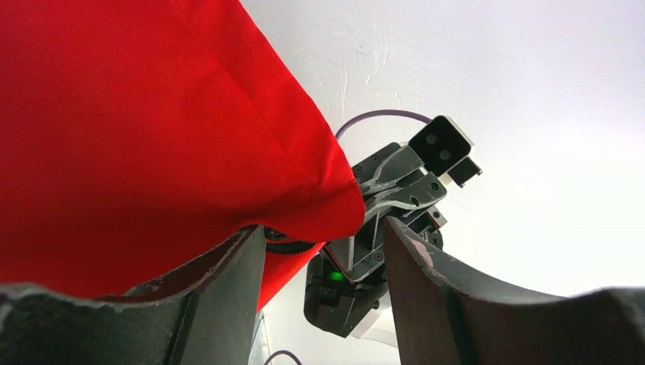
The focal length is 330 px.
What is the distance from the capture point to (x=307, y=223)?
147 mm

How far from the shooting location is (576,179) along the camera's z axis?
0.682 m

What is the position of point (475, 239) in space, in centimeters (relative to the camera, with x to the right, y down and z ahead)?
(33.0, 12.4, 73.1)

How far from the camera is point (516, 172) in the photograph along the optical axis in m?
0.684

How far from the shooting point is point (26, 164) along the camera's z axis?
128mm

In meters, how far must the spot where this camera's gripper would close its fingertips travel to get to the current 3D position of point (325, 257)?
0.205

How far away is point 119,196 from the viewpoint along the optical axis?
14.0cm

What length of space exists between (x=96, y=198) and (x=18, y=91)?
0.048 meters

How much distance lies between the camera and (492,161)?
67.9cm

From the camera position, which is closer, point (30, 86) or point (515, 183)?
point (30, 86)

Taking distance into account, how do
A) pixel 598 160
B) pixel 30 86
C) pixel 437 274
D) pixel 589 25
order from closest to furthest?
pixel 437 274
pixel 30 86
pixel 589 25
pixel 598 160

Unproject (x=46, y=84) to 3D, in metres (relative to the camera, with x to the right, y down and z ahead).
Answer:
(-0.110, -0.039, 0.127)

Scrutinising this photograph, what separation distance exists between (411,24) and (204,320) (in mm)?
659

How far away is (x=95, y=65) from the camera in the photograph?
0.132 meters

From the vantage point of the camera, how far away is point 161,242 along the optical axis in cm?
14.9

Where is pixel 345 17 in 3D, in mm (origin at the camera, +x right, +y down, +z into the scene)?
(33, -311, 614)

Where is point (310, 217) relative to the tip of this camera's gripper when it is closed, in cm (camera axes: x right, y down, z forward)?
(-0.6, -0.3, 0.0)

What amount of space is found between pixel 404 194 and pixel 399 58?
48.7 cm

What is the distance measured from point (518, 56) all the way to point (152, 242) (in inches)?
27.76

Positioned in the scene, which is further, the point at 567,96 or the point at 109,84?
the point at 567,96

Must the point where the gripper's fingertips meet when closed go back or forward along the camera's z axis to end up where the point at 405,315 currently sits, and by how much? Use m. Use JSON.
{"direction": "back", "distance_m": 0.042}

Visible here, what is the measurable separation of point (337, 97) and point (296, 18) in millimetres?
165

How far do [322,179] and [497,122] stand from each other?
62.3 cm

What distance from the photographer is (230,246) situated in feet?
0.353

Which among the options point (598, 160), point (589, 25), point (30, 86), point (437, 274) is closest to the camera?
point (437, 274)

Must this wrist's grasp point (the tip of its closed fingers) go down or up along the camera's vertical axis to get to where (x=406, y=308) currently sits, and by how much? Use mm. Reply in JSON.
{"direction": "down", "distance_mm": 22}

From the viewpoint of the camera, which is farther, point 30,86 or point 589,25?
point 589,25
